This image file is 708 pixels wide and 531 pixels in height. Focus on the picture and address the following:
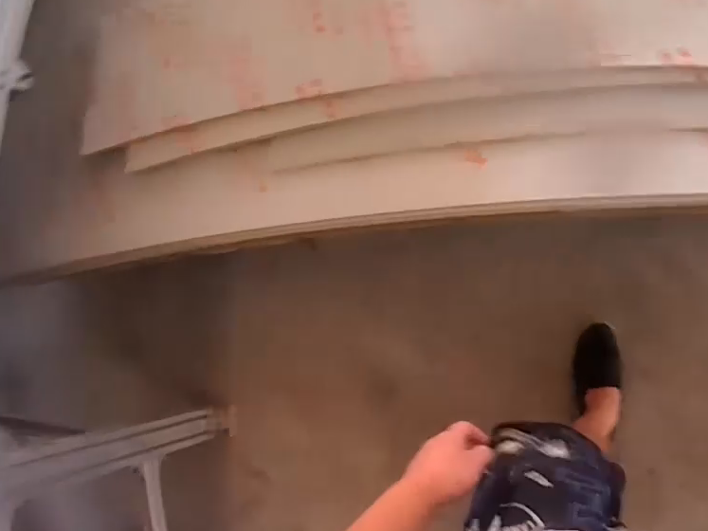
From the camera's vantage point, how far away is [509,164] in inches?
35.61

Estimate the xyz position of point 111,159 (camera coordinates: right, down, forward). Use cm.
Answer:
(-54.2, -23.6, 118.6)

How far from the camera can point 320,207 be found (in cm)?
105.2

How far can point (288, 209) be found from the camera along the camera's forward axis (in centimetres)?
107.6

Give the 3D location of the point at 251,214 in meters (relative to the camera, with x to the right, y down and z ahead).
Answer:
(-0.199, -0.099, 1.108)

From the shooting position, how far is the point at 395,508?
1.620ft

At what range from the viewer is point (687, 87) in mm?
756

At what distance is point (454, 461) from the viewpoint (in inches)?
22.08

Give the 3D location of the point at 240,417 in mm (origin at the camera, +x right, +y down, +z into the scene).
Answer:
(-311, 384, 1481)

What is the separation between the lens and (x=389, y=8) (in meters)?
0.93

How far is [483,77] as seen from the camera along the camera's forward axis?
2.872 feet

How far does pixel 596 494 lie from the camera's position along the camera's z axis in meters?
0.58
